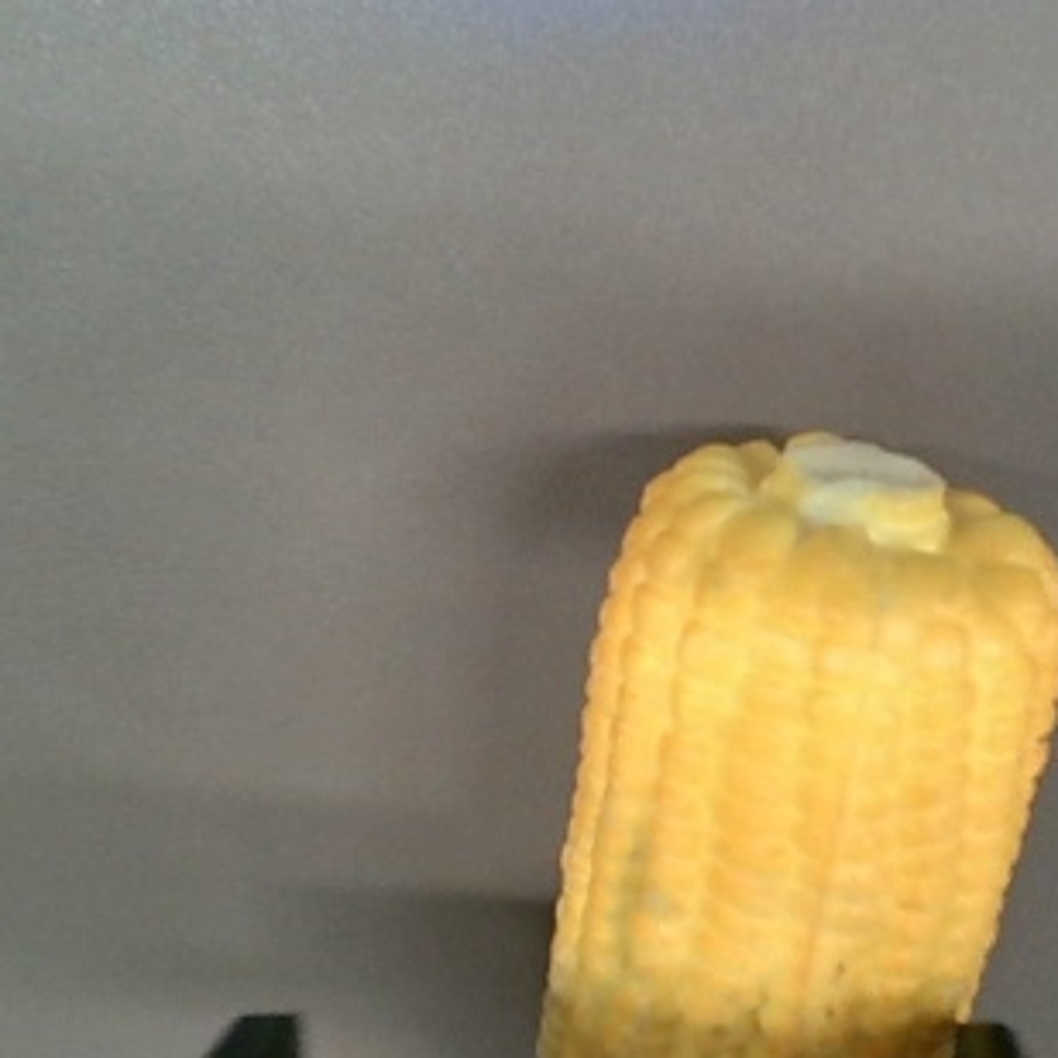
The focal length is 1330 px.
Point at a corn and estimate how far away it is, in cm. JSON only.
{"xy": [802, 788], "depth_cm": 13.0}
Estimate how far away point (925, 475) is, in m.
0.140
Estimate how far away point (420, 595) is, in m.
0.173
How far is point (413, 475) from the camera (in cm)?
16.8
